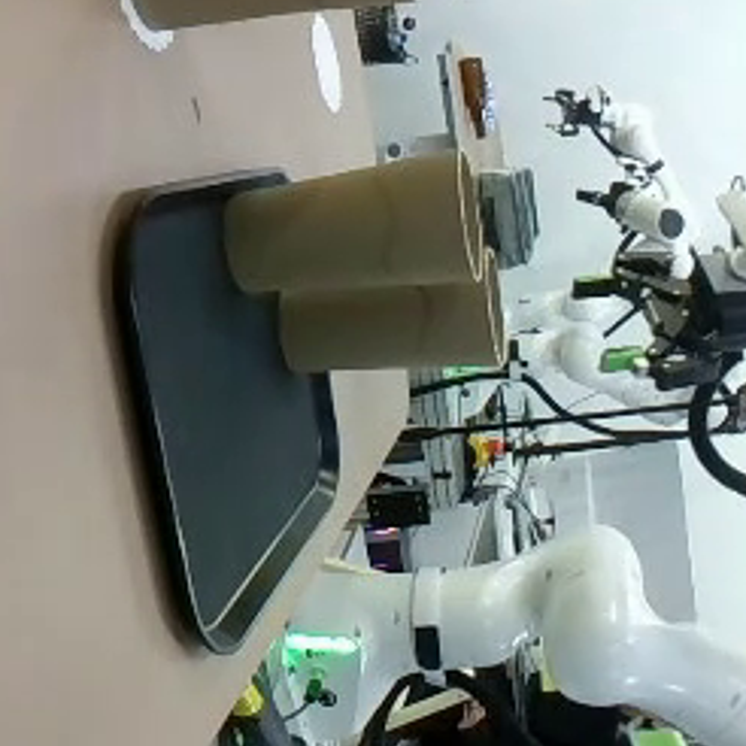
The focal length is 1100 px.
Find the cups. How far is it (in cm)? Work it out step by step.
Position in the image: (350, 219)
Edge pixels: (226, 238), (476, 215)
Span in the image = √((476 − 226)² + (238 − 215)²) = 251 px
Actual span ≈ 16.1 cm
Distance from the camera = focal length × actual span ÷ span in the image = 1100 × 16.1 ÷ 251 = 70.6 cm
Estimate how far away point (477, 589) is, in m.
1.138
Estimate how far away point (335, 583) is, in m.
1.178
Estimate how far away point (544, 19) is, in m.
3.450
